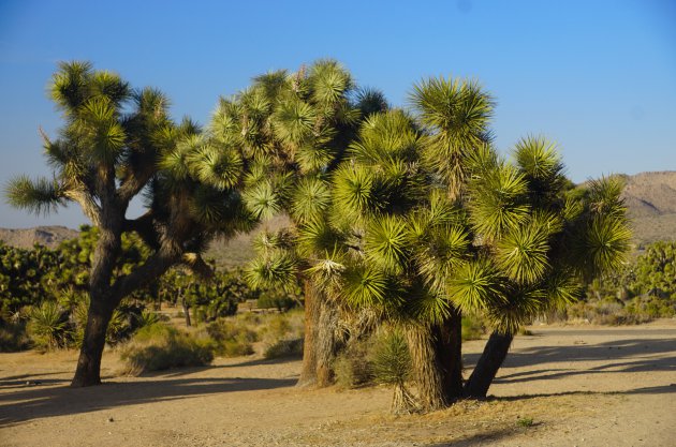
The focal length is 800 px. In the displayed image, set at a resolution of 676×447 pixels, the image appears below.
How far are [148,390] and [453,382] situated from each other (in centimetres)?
773

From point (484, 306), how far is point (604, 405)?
108 inches

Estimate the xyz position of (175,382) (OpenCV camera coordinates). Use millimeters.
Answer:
(-3847, 3758, 18828)

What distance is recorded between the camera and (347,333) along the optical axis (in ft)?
54.3

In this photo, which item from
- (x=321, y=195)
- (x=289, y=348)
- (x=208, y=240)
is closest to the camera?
(x=321, y=195)

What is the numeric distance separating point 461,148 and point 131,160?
31.6ft

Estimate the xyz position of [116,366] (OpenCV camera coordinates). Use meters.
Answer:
(-6.14, 3.95, 22.05)

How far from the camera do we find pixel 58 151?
17.8 metres

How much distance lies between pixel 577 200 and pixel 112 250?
35.6 ft

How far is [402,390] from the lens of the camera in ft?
39.7

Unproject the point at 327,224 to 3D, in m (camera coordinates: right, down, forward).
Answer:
(-0.15, 0.02, 11.93)

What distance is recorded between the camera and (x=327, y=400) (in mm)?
14859

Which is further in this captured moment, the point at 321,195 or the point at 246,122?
the point at 246,122

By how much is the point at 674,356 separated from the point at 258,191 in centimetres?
1202

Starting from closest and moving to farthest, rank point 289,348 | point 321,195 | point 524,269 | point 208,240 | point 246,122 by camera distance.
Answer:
point 524,269 → point 321,195 → point 246,122 → point 208,240 → point 289,348

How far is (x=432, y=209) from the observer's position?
1093cm

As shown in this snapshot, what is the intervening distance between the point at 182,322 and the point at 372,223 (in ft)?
107

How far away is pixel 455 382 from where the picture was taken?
40.5 feet

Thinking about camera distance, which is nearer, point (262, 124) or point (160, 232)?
point (262, 124)

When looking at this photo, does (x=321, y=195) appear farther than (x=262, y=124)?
No

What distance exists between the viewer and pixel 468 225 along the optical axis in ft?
36.0

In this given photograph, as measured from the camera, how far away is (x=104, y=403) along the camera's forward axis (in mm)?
15328

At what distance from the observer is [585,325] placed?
3375cm
